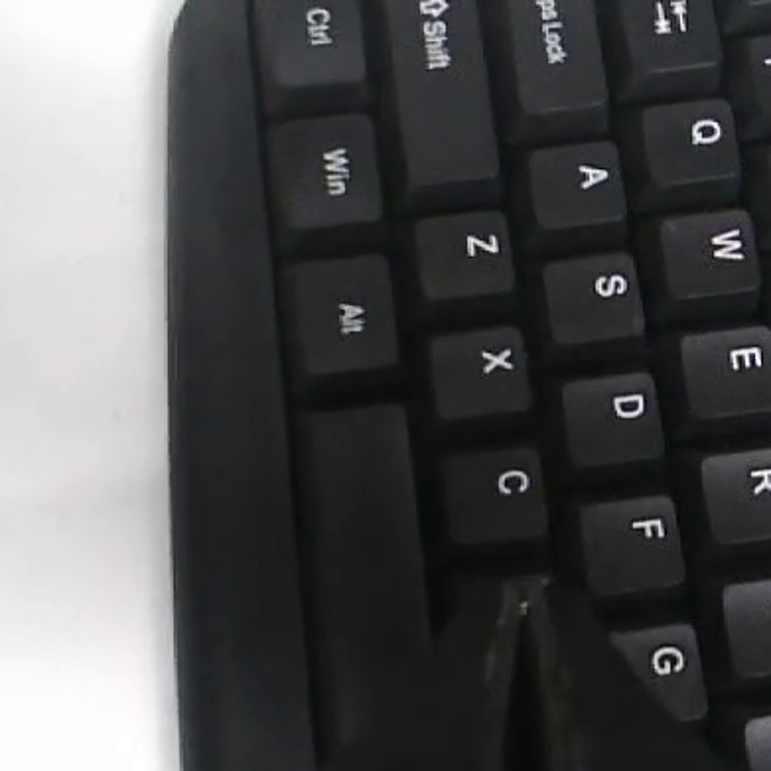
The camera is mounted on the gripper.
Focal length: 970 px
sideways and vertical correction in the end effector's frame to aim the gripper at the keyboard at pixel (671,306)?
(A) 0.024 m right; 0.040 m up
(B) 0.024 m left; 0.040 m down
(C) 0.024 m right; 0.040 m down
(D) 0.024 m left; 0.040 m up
A

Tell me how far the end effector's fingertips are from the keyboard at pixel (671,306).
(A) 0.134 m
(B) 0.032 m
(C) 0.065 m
C

